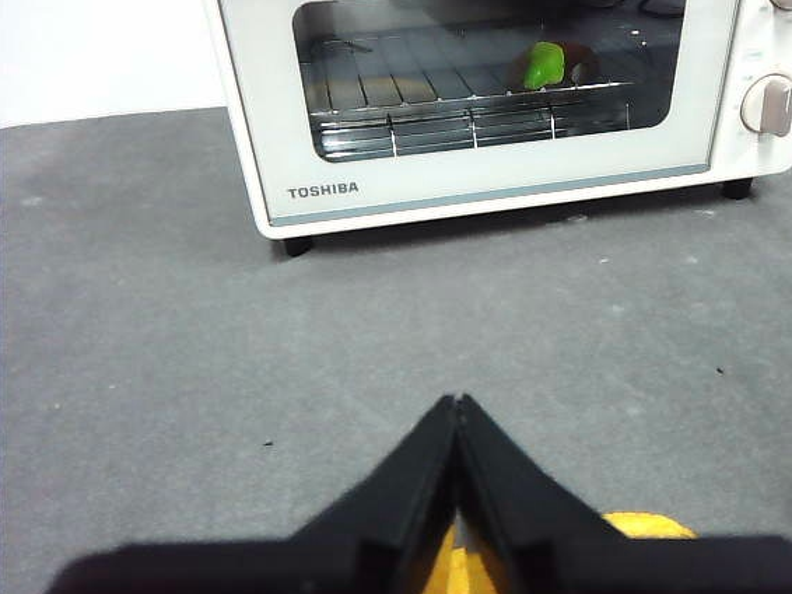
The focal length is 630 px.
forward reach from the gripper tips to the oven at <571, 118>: 11.8 inches
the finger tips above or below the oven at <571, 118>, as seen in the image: Below
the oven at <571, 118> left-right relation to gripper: Right
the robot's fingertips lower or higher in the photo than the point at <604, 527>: Higher
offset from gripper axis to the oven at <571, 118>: Right by 2.8 inches, up by 1.2 inches
